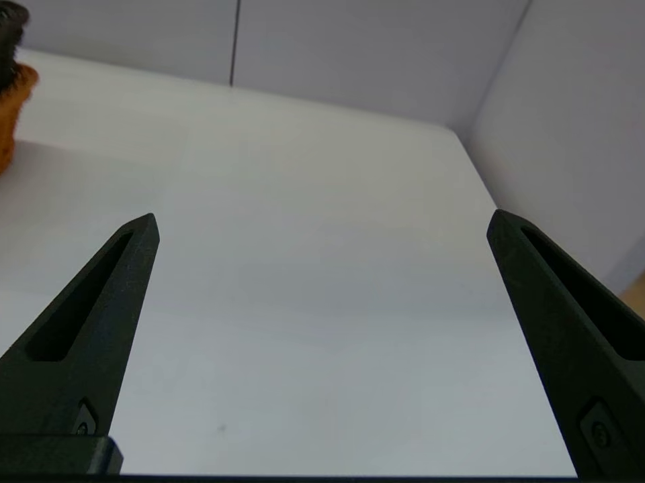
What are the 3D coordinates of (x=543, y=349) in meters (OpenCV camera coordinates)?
(0.049, 0.024, 0.102)

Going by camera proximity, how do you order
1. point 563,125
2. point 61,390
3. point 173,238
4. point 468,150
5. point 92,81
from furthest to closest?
point 468,150 → point 92,81 → point 563,125 → point 173,238 → point 61,390

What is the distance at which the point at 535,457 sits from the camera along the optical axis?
300 millimetres

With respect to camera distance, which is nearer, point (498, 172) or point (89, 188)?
point (89, 188)

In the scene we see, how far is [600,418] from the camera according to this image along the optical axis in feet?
0.275

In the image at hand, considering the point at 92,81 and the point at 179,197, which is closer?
the point at 179,197

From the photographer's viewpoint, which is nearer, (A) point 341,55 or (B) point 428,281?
(B) point 428,281

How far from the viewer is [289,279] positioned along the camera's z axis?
1.249ft

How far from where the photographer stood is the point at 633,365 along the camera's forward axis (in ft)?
0.266

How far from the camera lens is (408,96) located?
70.7cm

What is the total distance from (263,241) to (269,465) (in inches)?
8.21

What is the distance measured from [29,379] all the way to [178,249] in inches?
12.67

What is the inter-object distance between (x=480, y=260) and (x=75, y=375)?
44.5cm

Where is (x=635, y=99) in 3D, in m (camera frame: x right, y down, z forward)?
(0.284, -0.130, 0.424)

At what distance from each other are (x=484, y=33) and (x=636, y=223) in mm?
378

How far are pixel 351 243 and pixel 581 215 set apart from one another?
0.238 metres

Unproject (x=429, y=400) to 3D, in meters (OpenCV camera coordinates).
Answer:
(0.075, 0.113, 0.316)

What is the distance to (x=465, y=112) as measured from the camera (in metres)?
0.728

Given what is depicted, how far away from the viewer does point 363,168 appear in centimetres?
57.1

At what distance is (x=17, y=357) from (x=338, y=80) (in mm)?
681

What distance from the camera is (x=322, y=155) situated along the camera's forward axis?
575 mm

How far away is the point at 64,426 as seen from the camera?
0.218 ft

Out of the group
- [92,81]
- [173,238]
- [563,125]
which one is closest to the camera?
[173,238]
